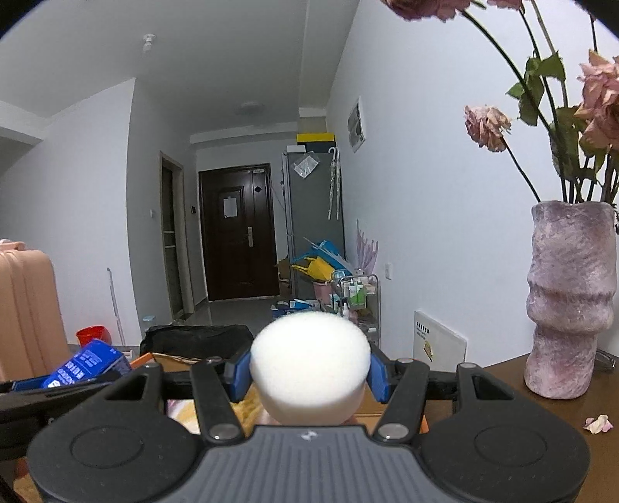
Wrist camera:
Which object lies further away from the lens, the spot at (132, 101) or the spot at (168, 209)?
the spot at (168, 209)
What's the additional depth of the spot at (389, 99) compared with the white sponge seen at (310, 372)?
approx. 1.14 metres
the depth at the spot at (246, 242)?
approx. 4.49 metres
